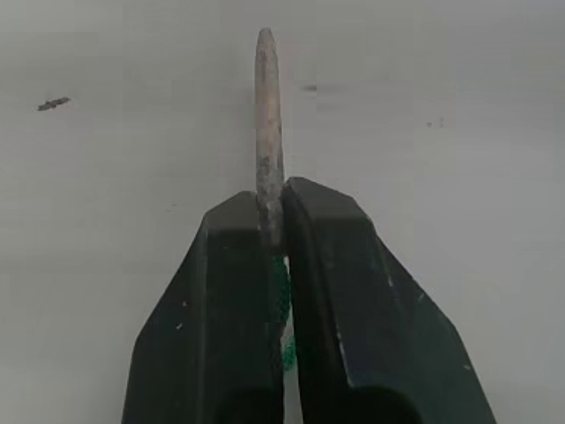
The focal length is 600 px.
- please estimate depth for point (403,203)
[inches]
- Point (403,203) has a depth from the camera of 5.0 inches.
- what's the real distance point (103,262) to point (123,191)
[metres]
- Going straight from point (103,262) to point (123,191) covers 0.017 metres.
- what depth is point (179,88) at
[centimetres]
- The distance from the camera to point (179,88) is 14.0 centimetres.
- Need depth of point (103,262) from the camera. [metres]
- Point (103,262) is at a depth of 0.117 metres.
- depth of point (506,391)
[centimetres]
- Point (506,391) appears at a camera distance of 11.0 centimetres.
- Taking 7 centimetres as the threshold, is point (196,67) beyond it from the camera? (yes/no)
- Yes.
